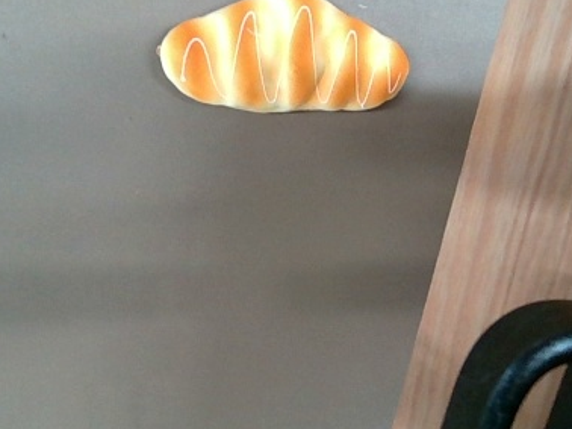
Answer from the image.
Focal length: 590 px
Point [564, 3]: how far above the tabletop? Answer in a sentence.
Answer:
Relative to the tabletop, the height of point [564, 3] is 7.7 inches.
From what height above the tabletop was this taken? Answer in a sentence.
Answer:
The camera is 13.8 inches above the tabletop.
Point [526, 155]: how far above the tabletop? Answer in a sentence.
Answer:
Measured up from the tabletop, point [526, 155] is at 7.9 inches.
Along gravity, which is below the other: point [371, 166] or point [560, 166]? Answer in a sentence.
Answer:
Of point [371, 166] and point [560, 166], point [371, 166] is lower.
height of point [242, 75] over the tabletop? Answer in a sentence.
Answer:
Relative to the tabletop, the height of point [242, 75] is 1.4 inches.
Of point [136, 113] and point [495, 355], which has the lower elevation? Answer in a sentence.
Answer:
Of point [136, 113] and point [495, 355], point [136, 113] is lower.
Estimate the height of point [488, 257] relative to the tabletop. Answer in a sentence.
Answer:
Point [488, 257] is 7.9 inches above the tabletop.
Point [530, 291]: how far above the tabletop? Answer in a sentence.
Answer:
Relative to the tabletop, the height of point [530, 291] is 8.7 inches.
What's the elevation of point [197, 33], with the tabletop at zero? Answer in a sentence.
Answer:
Measured up from the tabletop, point [197, 33] is at 1.2 inches.
